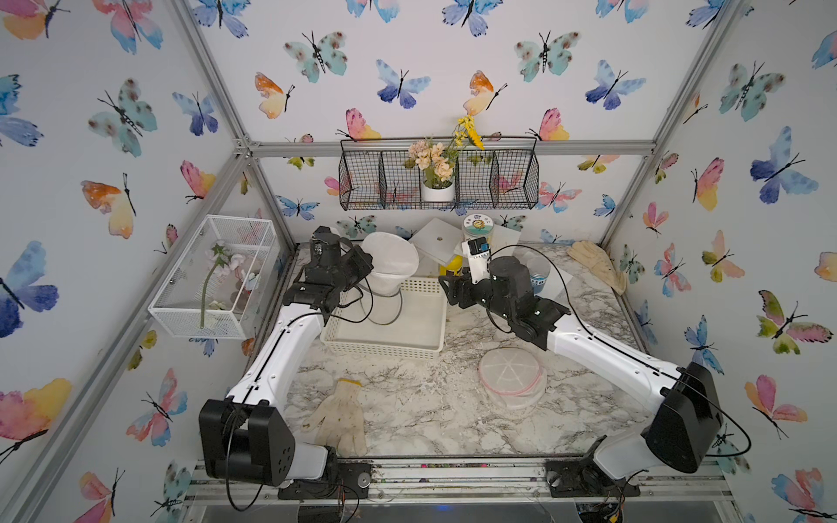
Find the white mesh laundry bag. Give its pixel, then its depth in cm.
(515, 378), 84.7 cm
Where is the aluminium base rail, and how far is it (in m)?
(395, 480), 0.761 m
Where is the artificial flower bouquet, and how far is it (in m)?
(436, 161), 0.825 m
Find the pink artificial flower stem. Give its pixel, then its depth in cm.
(219, 258), 76.0 cm
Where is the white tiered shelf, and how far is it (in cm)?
(421, 241), 105.5 cm
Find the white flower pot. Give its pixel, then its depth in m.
(446, 194), 0.929 m
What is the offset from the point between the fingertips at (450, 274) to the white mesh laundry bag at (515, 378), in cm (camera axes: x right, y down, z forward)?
17.3, 26.8, 6.6
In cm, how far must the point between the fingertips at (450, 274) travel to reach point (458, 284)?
9.3
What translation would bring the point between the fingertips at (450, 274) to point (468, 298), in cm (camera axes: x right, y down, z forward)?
3.5, 5.2, -8.2
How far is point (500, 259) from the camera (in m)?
0.615
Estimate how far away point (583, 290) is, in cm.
110.1
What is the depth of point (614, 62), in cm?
81.5
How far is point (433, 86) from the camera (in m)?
0.862
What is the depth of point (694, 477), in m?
0.767
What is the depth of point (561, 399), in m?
0.877
